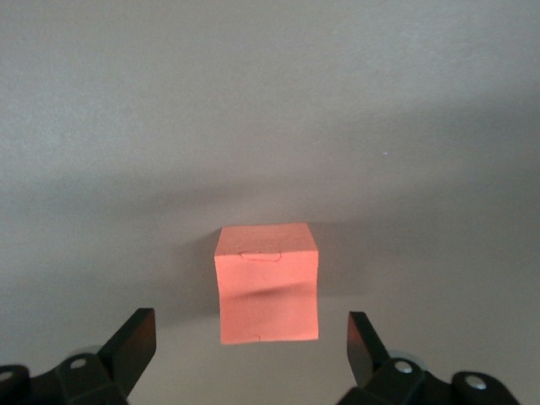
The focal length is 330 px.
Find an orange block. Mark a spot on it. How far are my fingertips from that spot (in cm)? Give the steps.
Where the fingertips would meet: at (252, 329), depth ~ 16.4 cm
Orange block: at (267, 263), depth ~ 18.3 cm
Forward = object depth - fingertip depth = 18.3 - 16.4 = 1.9 cm
Right of the fingertips ~ 0.7 cm
Down from the fingertips ~ -3.0 cm
Total distance = sqrt(forward**2 + right**2 + down**2) = sqrt(1.9**2 + 0.7**2 + (-3.0)**2) = 3.6 cm
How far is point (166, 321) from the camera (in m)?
0.260
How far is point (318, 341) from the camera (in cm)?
26.6
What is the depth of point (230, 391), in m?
0.278
